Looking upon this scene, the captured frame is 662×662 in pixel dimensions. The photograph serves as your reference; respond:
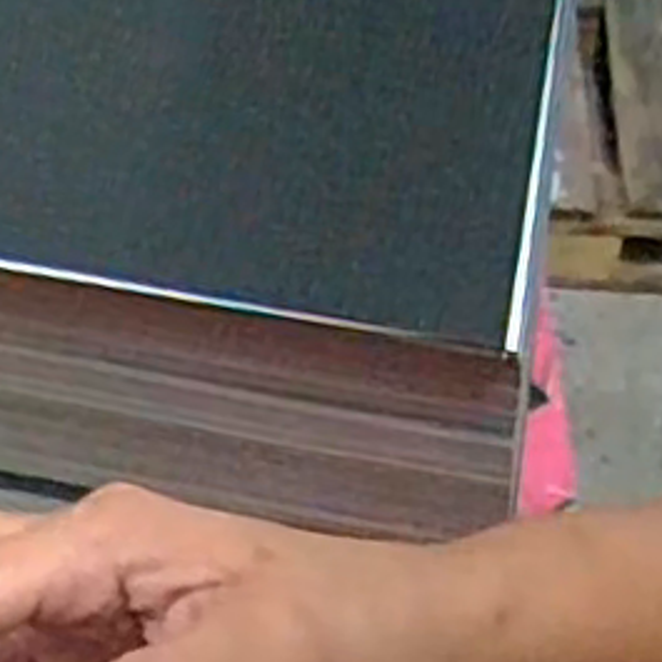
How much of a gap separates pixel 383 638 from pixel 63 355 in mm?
260

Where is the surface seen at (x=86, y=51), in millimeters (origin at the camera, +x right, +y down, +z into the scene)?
(-111, -127, 629)

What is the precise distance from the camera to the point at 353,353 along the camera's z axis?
47.4 cm

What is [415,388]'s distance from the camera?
1.569 ft

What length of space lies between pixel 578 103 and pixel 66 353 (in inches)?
55.89

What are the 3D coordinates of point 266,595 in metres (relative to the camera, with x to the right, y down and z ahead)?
(-0.012, 0.048, 0.255)

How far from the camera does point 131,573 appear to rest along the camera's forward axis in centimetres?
26.6

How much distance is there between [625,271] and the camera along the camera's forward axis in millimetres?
1754

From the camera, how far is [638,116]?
1.821m

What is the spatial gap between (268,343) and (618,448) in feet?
3.964

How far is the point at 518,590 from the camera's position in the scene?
30.0 centimetres

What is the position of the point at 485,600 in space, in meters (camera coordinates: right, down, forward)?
(0.031, 0.055, 0.292)

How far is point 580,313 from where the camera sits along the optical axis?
173.9 cm

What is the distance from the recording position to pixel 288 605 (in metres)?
0.255

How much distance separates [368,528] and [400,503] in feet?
0.074

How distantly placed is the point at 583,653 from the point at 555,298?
1458 millimetres

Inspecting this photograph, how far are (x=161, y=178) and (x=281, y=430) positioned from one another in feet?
0.651

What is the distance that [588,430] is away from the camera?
1628mm
